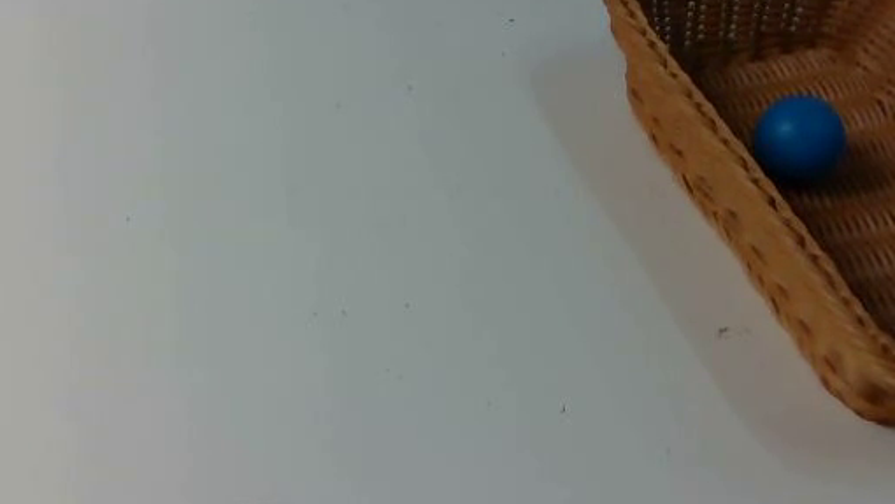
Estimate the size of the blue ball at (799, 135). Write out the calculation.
Physical span: about 4.4 cm
Opposite edges: (799, 95), (799, 181)
Span in the image = 181 - 95 = 86 px
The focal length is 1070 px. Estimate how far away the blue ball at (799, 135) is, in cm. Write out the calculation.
Depth = focal length * physical span / span in the image = 1070 * 4.4 / 86 = 54.7 cm
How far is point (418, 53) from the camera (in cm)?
64.4
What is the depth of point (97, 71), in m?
0.61
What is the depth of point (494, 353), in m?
0.50
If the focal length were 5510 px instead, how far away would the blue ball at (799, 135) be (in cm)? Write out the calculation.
Depth = focal length * physical span / span in the image = 5510 * 4.4 / 86 = 281.9 cm
